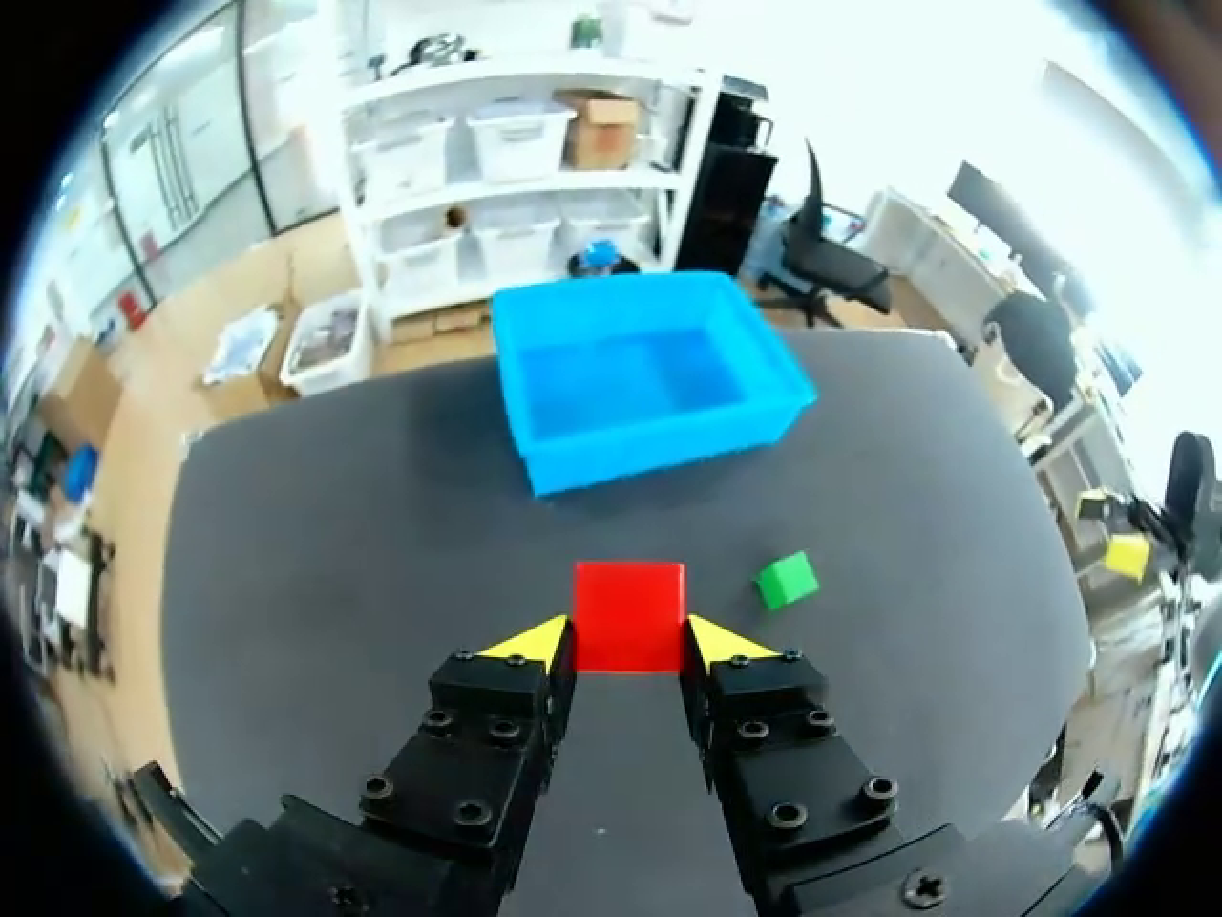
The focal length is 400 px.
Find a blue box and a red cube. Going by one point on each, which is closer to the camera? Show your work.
Blue box: pixel (650, 440), depth ≈ 27.6 cm
Red cube: pixel (629, 616), depth ≈ 11.0 cm
Comparison: 11.0 < 27.6
Closer: red cube
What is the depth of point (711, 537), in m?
0.297
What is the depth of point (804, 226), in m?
1.178
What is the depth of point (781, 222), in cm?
149.5
